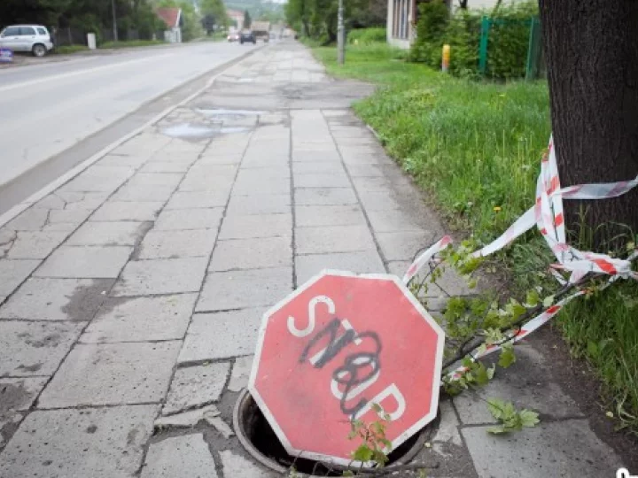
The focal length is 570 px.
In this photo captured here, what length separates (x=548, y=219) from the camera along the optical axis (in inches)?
129

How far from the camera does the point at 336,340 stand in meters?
2.67

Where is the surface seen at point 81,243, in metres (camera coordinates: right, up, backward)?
(-1.96, -0.04, -4.80)

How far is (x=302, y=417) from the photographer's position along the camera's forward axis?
8.17 ft

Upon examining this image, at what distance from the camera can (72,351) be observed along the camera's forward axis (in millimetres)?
3225

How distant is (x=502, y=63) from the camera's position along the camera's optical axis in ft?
45.7

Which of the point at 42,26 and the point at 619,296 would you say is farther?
the point at 42,26

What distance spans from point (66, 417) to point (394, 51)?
29004mm

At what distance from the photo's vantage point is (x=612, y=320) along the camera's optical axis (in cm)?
280

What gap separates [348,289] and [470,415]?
0.81 m

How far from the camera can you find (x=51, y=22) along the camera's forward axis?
40.6 metres

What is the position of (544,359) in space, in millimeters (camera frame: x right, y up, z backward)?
(1187, -636, -2948)

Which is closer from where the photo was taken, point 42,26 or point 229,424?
point 229,424

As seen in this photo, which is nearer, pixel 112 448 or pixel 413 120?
pixel 112 448

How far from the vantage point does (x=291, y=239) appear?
4.75 m

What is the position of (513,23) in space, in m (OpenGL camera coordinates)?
(4.84, 5.36, -13.96)

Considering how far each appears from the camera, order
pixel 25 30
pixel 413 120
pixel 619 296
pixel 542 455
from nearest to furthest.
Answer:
pixel 542 455, pixel 619 296, pixel 413 120, pixel 25 30

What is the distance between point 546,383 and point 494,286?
41.1 inches

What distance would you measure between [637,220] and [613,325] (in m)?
0.78

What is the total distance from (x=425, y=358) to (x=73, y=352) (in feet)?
6.39

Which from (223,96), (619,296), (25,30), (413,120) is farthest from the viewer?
(25,30)

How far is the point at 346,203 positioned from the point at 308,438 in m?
3.47

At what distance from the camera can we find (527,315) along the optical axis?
304cm
